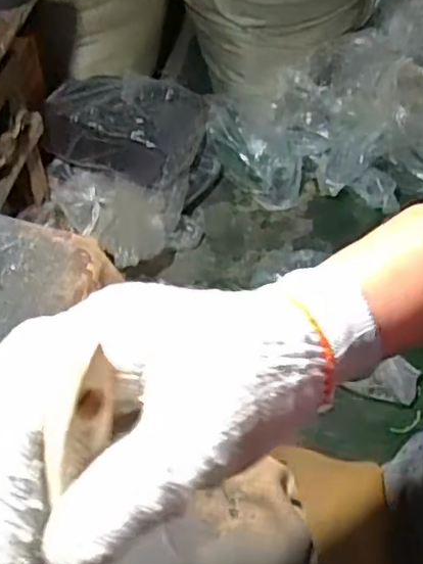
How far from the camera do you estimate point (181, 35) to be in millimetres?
1513

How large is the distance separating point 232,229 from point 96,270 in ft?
2.639

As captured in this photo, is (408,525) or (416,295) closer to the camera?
(416,295)

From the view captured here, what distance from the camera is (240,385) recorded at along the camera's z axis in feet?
0.700

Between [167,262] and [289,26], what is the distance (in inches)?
23.61

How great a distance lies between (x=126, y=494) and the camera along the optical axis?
19.6 centimetres

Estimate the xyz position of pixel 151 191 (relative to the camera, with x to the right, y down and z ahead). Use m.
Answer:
(-0.112, -0.175, 1.193)

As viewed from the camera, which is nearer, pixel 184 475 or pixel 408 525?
pixel 184 475

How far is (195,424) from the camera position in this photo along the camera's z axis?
205 mm

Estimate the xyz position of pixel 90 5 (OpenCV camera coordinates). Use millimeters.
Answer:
(-259, -599, 1338)

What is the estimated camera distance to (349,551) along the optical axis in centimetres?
40.8

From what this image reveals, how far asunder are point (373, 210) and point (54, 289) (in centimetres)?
96.4

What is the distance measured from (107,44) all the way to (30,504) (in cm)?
136.1

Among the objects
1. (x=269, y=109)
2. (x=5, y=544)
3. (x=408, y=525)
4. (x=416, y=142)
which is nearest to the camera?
(x=5, y=544)

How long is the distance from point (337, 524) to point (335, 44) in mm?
1258

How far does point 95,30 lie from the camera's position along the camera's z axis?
1.373 m

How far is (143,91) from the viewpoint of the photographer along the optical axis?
1.272 metres

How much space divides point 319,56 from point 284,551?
127.1cm

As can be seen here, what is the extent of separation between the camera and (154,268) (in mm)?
1210

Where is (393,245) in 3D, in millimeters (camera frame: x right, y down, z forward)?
(93, -19, 311)

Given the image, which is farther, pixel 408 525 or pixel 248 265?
pixel 248 265

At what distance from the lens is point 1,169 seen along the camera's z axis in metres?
0.967

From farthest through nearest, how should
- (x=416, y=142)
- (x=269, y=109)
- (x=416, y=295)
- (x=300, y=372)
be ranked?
(x=269, y=109), (x=416, y=142), (x=416, y=295), (x=300, y=372)
